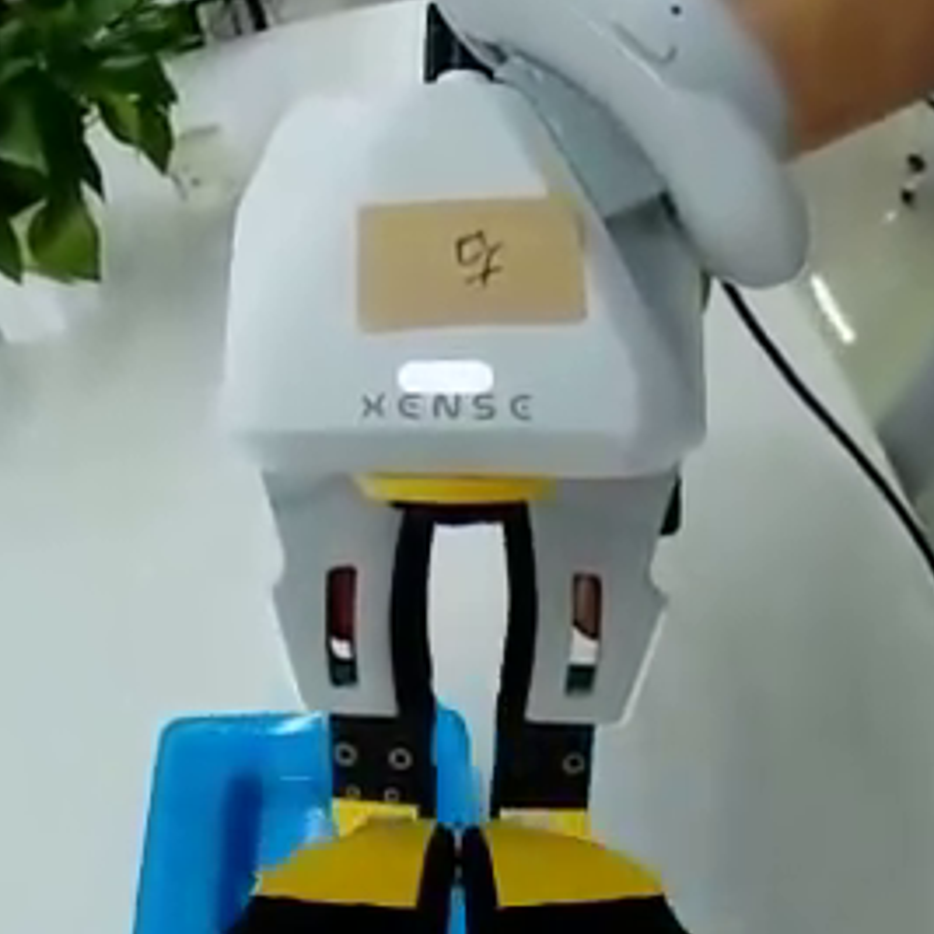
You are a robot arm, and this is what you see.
**In a horizontally flipped, selfie-style version of this photo, is the blue container at (x=239, y=785) on the right or left?**
right

**I want a half-size crop that includes the part of the blue container at (x=239, y=785). Which half do I discard, left or right?**
right

